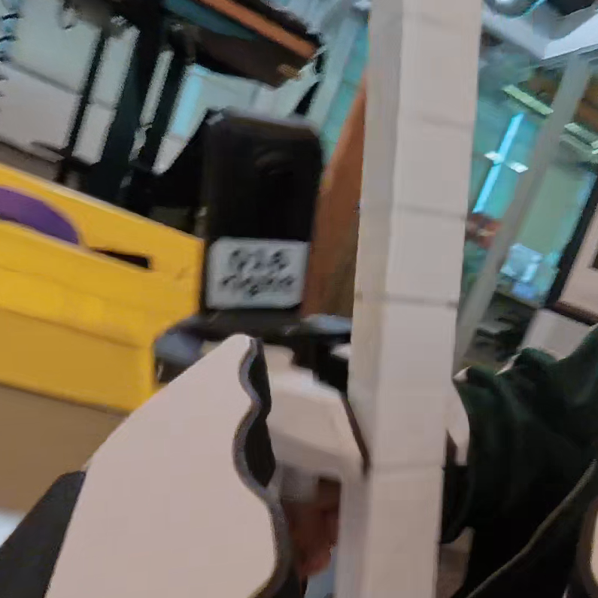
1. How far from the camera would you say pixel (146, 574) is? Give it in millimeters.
Its depth is about 76 millimeters.
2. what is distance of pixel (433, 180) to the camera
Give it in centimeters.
Around 13.7 centimeters.
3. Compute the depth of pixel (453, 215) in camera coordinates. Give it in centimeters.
It's about 13.9 centimeters away.
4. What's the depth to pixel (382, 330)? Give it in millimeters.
Pixel (382, 330) sits about 137 millimeters away.
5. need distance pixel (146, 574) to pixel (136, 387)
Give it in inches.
Just about 15.0 inches.
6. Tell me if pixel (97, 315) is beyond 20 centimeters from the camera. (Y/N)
Y
